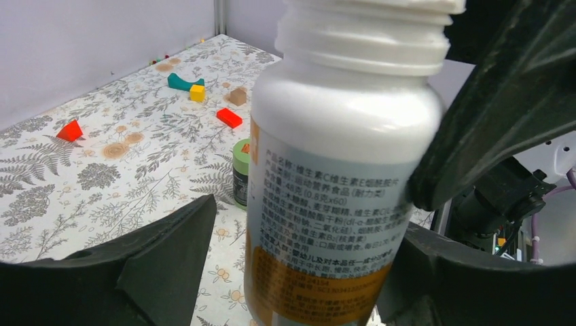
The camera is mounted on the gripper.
the bottle near <348, 106> sideways correction = right: 1.4 centimetres
